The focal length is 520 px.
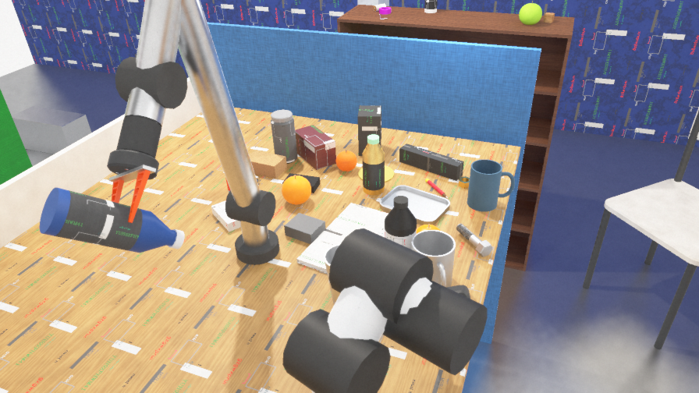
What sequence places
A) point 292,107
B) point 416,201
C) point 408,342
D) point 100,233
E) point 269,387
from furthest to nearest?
point 292,107 → point 416,201 → point 269,387 → point 100,233 → point 408,342

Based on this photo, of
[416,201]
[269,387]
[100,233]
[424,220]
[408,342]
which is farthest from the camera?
[416,201]

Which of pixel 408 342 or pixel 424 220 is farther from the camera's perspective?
pixel 424 220

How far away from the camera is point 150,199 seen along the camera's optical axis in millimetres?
1408

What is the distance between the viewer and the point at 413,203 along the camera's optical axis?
1344 millimetres

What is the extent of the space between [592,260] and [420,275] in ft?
6.055

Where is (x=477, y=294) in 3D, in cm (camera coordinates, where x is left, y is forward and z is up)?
(-26.0, 106.7, -19.9)

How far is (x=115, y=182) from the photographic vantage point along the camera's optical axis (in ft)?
2.753

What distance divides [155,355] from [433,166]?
86.0cm

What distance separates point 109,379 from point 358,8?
72.88 inches

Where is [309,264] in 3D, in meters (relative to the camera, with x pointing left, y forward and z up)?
(0.088, 1.153, -0.150)

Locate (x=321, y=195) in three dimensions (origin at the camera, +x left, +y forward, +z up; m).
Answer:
(0.074, 1.397, 0.003)

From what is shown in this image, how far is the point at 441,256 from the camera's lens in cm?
101.6

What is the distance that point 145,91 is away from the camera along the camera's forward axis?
814mm

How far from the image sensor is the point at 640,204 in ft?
6.882

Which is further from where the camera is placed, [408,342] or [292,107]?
[292,107]

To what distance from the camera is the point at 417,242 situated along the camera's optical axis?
3.572 ft

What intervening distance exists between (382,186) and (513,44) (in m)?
1.178

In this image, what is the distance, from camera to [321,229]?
124.3 centimetres

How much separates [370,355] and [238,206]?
21.34 inches

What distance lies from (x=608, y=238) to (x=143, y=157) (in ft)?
8.152

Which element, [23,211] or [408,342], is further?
[23,211]

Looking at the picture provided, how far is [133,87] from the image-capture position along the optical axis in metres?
0.820
